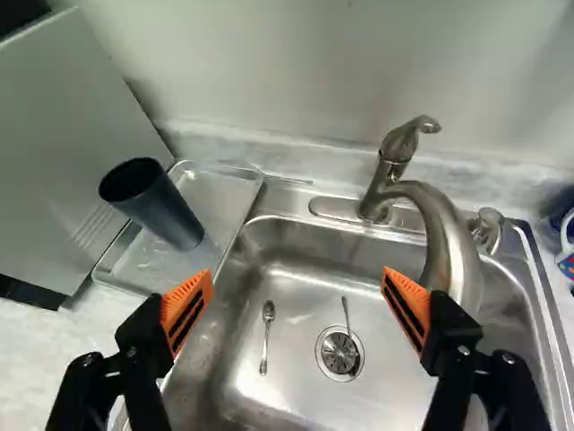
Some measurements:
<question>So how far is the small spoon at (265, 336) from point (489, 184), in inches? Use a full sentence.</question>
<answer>The actual distance between the small spoon at (265, 336) and point (489, 184) is close to 22.9 in.</answer>
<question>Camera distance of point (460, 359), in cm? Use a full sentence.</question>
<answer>The camera is separated from point (460, 359) by 9.9 cm.</answer>
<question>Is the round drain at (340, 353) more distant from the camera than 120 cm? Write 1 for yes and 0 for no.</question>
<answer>0</answer>
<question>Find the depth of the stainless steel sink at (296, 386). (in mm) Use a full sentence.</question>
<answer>The z-distance from the camera to the stainless steel sink at (296, 386) is 476 mm.</answer>
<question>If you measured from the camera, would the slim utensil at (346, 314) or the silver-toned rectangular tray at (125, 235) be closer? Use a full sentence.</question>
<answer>Of the two, the slim utensil at (346, 314) and the silver-toned rectangular tray at (125, 235), the one nearest the camera is the silver-toned rectangular tray.</answer>
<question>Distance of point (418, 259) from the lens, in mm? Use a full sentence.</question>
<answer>Point (418, 259) has a depth from the camera of 444 mm.</answer>
